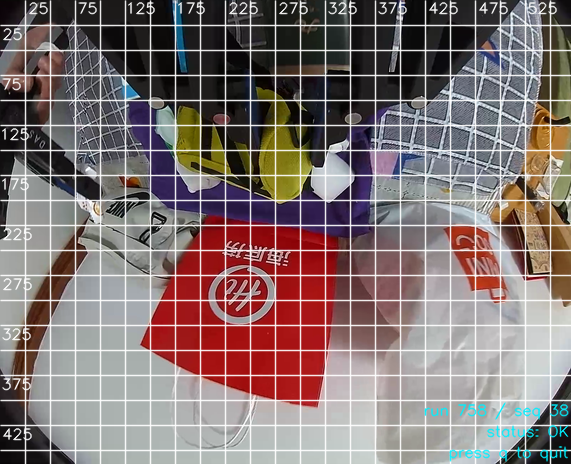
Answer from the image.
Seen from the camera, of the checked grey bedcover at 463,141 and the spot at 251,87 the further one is the checked grey bedcover at 463,141.
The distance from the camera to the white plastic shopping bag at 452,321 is 0.13 m.
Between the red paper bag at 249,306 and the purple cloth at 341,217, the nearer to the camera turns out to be the red paper bag.
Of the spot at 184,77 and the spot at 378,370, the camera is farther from the spot at 378,370.
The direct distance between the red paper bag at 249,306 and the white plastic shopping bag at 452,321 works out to 0.22 m.
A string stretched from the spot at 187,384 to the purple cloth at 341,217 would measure 0.37 m.
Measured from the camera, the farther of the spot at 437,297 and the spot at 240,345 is the spot at 240,345.
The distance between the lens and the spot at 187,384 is 0.25 m.
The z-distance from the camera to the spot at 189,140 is 0.14 m.
